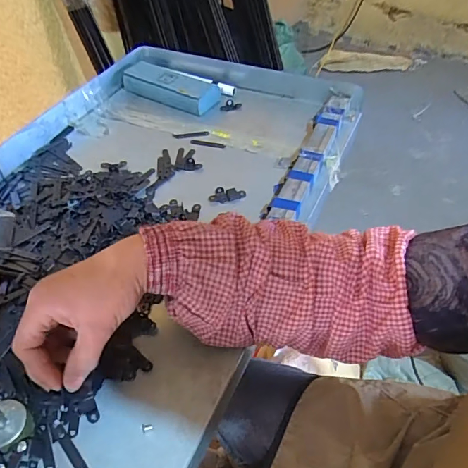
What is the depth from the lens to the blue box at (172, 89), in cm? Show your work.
Edges: (123, 72), (218, 104)
Actual size across the line of sight ≈ 16.3 cm
Size in pixels = sqrt((218 - 123)^2 + (104 - 72)^2) = 100 px
Focal length ≈ 410 px
Distance = focal length * actual size / size in pixels = 410 * 16.3 / 100 = 66.8 cm
